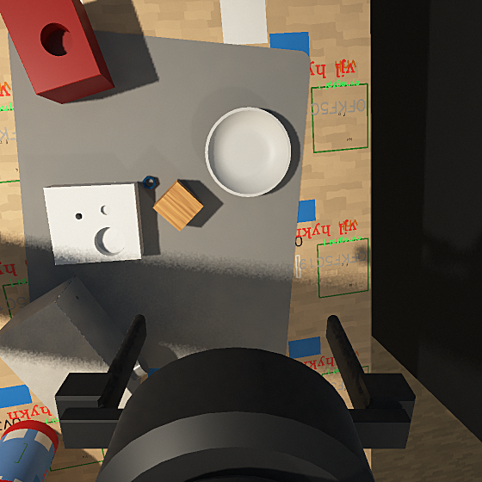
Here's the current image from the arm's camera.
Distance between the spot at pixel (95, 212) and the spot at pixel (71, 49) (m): 0.147m
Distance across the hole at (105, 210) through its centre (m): 0.010m
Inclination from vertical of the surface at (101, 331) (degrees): 0 degrees
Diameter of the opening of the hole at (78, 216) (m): 0.007m
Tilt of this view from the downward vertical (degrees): 16 degrees
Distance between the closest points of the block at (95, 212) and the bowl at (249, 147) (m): 0.076m
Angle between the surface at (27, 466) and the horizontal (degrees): 90 degrees
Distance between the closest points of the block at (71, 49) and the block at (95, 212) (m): 0.080m
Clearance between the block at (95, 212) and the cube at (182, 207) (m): 0.017m
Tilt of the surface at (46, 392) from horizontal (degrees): 0 degrees
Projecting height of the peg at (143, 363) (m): 0.015m
